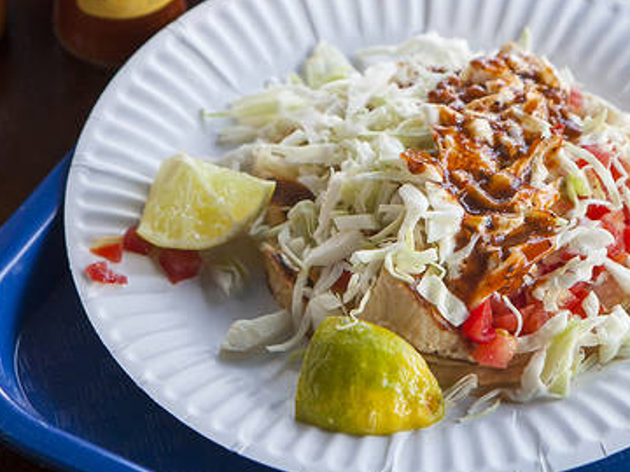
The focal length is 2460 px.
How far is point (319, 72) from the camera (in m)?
0.831
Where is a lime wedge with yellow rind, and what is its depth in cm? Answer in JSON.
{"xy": [364, 381], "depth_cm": 71.0}
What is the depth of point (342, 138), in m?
0.781
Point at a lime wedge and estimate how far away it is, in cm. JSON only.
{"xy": [200, 205], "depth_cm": 76.7}
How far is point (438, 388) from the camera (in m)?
0.728
